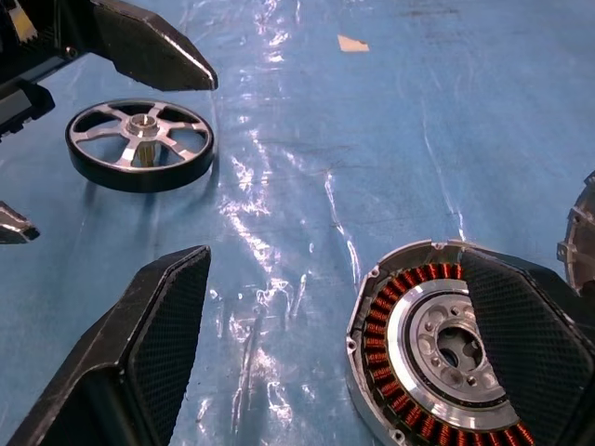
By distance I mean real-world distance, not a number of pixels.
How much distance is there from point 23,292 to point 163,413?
175 millimetres

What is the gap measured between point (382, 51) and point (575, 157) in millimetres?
164

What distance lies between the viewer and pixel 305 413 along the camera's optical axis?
0.514 feet

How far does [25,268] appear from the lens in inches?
8.05

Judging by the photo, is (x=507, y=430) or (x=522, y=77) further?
(x=522, y=77)

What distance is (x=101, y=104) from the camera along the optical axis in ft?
0.78

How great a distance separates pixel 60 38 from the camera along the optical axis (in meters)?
0.14

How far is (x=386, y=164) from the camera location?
232 millimetres

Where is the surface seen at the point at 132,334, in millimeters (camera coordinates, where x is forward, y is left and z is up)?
(62, 27, -18)

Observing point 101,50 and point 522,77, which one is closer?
point 101,50

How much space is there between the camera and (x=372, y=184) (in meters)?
0.22

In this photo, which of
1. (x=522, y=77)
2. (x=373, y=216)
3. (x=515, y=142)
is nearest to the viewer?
(x=373, y=216)

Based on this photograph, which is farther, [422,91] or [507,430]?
[422,91]

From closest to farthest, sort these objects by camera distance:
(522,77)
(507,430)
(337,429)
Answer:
(507,430), (337,429), (522,77)

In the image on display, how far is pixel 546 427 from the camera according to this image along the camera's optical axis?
67 mm

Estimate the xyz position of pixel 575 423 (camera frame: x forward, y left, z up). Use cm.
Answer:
(6.3, -4.8, -3.3)

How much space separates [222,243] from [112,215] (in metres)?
0.07

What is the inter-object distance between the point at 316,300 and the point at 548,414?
4.83 inches

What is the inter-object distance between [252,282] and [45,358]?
0.10 meters

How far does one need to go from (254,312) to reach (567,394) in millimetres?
138

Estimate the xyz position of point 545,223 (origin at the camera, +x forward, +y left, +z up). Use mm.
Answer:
(204, -142, 2)

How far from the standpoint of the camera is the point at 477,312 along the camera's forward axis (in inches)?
3.71

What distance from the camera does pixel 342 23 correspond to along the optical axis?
33.1cm
